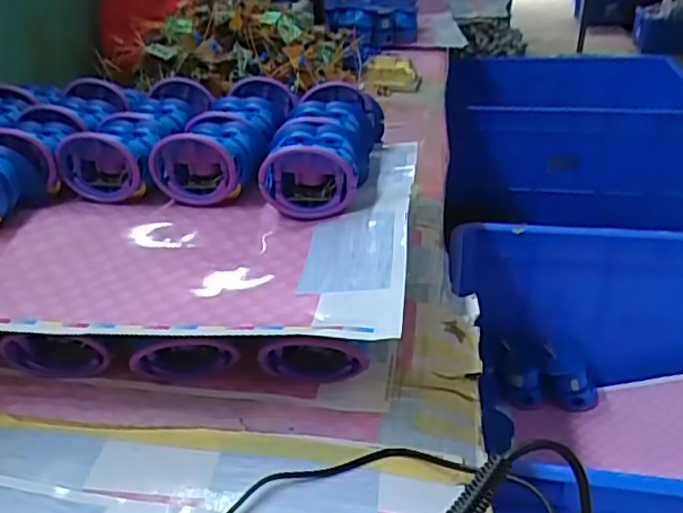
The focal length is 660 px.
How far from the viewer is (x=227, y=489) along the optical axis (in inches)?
16.55

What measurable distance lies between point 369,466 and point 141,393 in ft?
0.626

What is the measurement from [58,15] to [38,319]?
605 mm

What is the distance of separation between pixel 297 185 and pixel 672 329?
70.9 cm

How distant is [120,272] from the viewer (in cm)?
51.7

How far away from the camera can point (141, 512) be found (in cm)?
40.8

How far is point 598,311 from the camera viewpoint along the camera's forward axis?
102.3 centimetres

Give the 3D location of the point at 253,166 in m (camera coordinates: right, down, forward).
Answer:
(-0.079, -0.081, 0.595)

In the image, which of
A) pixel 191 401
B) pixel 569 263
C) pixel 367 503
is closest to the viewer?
pixel 367 503

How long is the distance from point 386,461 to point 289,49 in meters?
0.692

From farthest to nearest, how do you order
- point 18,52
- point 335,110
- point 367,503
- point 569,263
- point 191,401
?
point 569,263 > point 18,52 > point 335,110 > point 191,401 > point 367,503

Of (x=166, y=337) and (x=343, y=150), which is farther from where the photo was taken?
(x=343, y=150)

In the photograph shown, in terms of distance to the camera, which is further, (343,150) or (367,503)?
(343,150)

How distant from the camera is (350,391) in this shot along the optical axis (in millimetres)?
507

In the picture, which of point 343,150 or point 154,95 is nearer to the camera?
point 343,150

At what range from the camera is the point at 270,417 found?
0.482 meters

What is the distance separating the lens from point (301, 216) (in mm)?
588

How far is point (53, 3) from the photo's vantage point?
891 millimetres

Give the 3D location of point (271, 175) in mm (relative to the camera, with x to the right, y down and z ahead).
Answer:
(-61, -71, 579)

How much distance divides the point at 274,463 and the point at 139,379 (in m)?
0.147

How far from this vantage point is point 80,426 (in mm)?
474

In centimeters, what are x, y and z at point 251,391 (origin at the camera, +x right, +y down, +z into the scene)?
(-7.0, 10.4, 51.0)

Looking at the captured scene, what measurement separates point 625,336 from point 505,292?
20.1 centimetres
